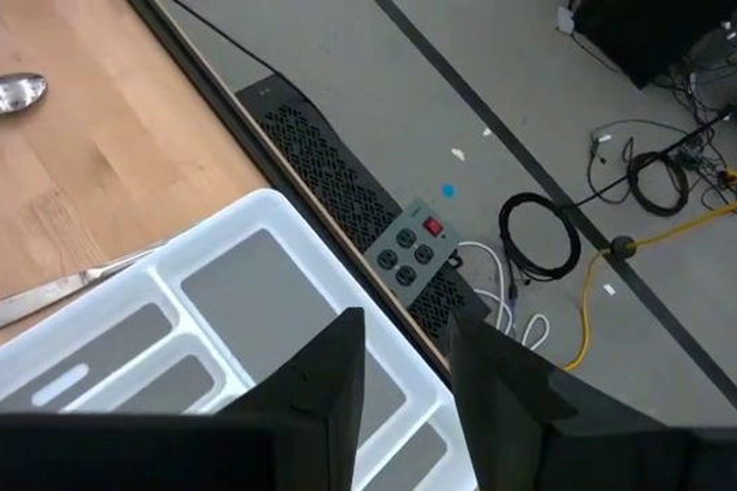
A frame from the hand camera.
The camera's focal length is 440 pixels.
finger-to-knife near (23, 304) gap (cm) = 37.3
